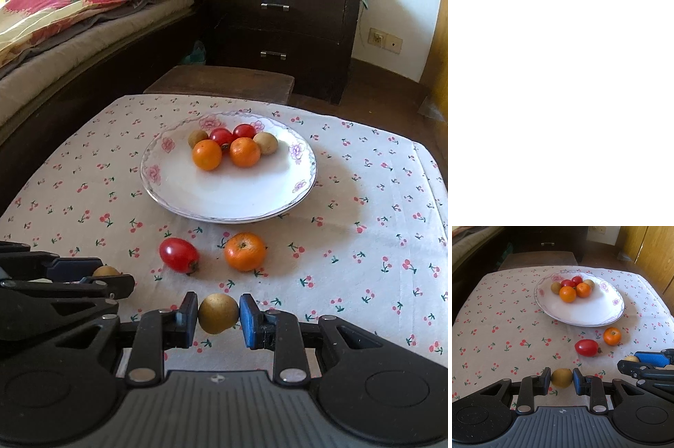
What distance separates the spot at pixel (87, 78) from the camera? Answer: roughly 40.3 cm
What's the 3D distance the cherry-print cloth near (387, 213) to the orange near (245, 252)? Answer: roughly 17.9 cm
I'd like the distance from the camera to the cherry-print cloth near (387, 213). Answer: roughly 25.2 cm
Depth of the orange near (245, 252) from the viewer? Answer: roughly 20.9 cm
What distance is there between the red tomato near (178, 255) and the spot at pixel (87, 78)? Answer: roughly 44.4 cm
